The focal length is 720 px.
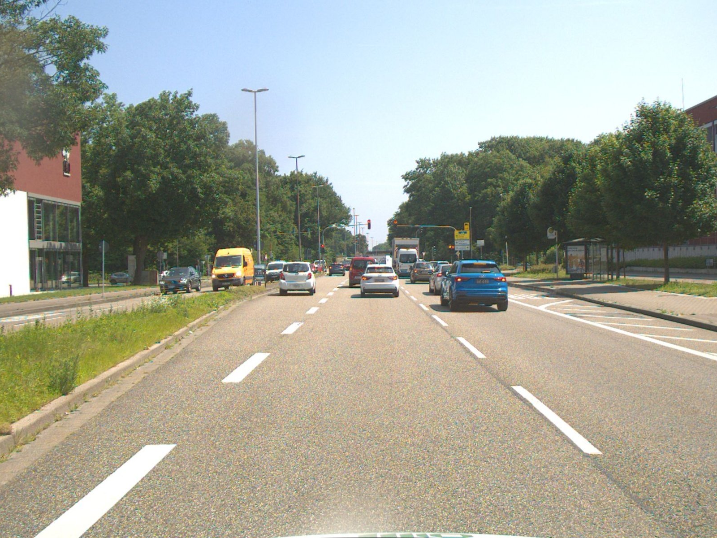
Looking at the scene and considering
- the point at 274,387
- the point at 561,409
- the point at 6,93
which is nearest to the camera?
the point at 561,409

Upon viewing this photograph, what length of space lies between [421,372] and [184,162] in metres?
52.0

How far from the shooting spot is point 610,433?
21.3 ft

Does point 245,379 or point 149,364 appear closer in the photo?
point 245,379

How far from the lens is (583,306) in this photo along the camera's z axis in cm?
2423

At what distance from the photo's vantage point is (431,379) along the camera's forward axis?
9558 mm

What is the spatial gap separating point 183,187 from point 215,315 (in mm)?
41274

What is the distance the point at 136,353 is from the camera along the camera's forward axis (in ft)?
36.9

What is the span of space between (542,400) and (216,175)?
58510mm

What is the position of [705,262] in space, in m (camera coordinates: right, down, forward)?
(23.08, -0.41, 47.63)

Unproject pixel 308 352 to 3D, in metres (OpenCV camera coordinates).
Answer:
(-0.86, 1.35, 12.33)

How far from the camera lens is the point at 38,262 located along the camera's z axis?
185ft

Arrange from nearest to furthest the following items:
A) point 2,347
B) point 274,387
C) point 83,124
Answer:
point 274,387, point 2,347, point 83,124

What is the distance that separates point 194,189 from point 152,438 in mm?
56579

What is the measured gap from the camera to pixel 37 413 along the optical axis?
6.86 meters

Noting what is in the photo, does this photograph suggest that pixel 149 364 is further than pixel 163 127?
No

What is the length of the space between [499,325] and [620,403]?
9305mm

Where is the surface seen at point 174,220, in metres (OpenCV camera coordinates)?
(-15.54, -3.89, 61.67)

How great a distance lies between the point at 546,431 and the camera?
6.53 metres

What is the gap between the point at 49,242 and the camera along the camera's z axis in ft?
193

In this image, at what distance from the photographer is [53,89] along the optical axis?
26.5m

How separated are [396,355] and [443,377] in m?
2.26

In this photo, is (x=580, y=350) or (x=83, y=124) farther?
(x=83, y=124)
